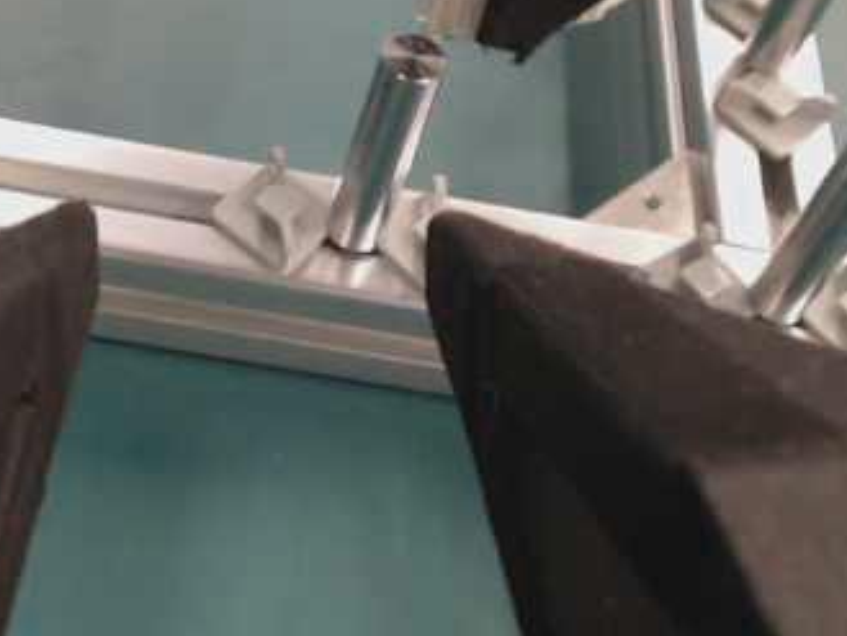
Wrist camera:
### The short metal post at (410, 68): how wide?
1.2 cm

